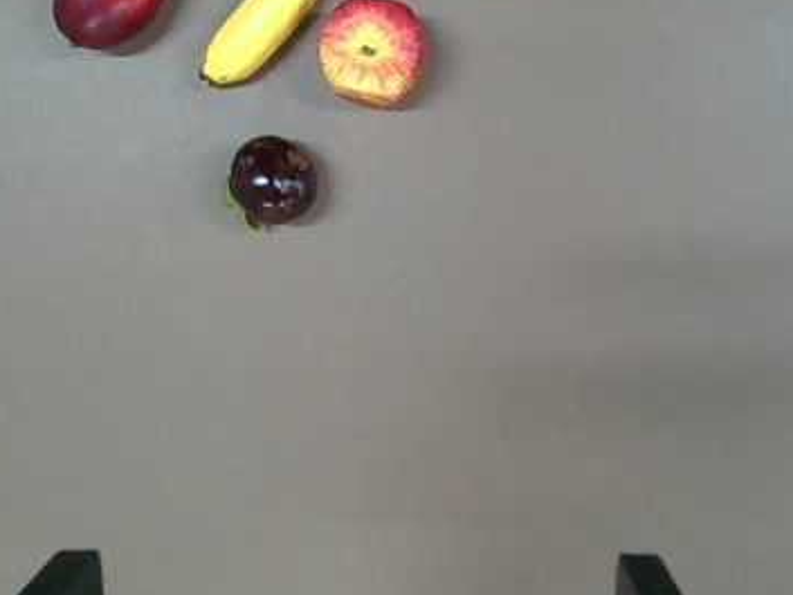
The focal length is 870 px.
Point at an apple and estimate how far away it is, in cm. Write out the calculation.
Location: (374, 41)
Opposite edges: (320, 51), (425, 51)
Apparent size = 425 − 320 = 105 px
Real size ≈ 6.8 cm
Distance from the camera = focal length × real size ÷ apparent size = 870 × 6.8 ÷ 105 = 56.3 cm
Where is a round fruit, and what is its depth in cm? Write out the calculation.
Location: (275, 176)
Opposite edges: (231, 201), (312, 161)
Apparent size = √((312 − 231)² + (201 − 161)²) = 90 px
Real size ≈ 6.0 cm
Distance from the camera = focal length × real size ÷ apparent size = 870 × 6.0 ÷ 90 = 58.0 cm
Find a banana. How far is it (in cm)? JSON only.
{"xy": [275, 7], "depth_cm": 57.8}
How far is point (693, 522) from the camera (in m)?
0.654
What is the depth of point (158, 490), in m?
0.664
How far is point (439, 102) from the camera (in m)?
0.619
